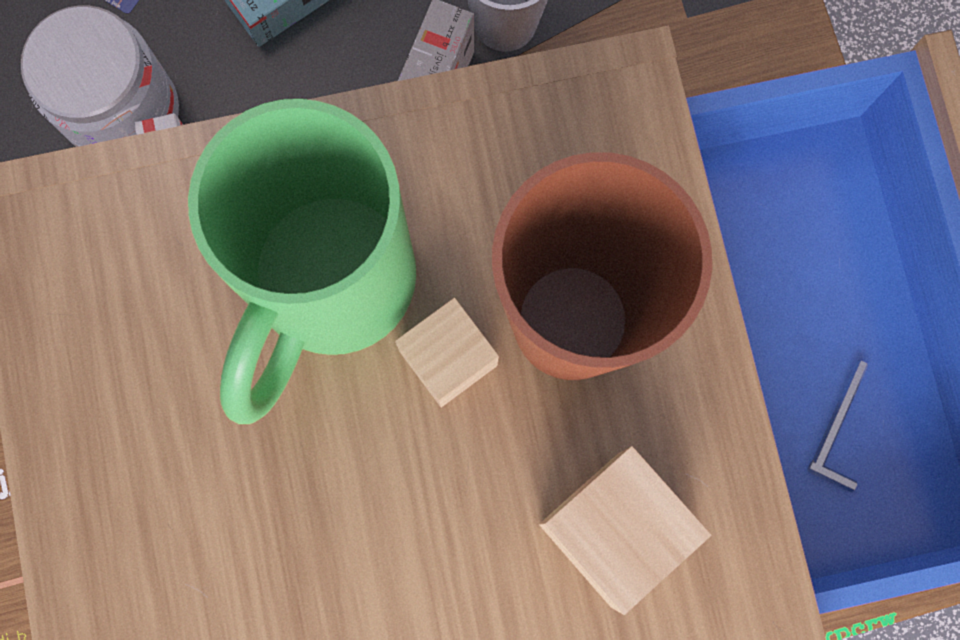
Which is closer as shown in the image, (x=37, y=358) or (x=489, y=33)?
(x=37, y=358)

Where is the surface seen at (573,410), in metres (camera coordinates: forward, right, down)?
(0.471, 0.037, 0.035)

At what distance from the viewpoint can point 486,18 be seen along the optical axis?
32.51 inches

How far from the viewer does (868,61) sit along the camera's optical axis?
52.6 cm

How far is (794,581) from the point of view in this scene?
1.510 ft

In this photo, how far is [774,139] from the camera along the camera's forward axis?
58.1 cm

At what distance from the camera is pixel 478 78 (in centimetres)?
49.3

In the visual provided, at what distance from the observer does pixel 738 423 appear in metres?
0.470

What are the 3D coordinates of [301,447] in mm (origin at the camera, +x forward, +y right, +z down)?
(468, -69, 50)

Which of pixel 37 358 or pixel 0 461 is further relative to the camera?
pixel 0 461

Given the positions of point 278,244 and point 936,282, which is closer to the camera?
point 278,244

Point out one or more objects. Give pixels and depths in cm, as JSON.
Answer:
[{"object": "cup", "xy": [600, 264], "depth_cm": 46.3}, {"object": "mug", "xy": [300, 234], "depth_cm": 47.8}]

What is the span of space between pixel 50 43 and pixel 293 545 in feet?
1.536

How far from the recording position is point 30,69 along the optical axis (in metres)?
0.782

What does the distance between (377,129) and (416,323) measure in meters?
0.082

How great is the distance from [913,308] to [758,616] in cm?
18.9

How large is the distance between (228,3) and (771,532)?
23.70 inches

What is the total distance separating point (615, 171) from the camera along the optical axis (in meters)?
0.377
